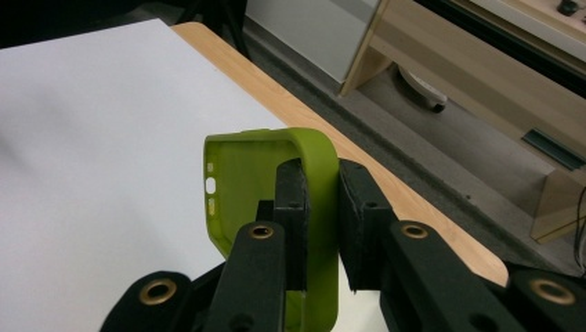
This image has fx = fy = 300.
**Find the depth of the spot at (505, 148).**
Estimated at 180.2cm.

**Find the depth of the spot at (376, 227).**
Estimated at 7.3cm.

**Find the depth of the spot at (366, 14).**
Estimated at 138.4cm.

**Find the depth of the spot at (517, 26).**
Estimated at 105.5cm.

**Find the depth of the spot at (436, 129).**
Estimated at 175.1cm.

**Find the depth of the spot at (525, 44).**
Estimated at 81.7cm.

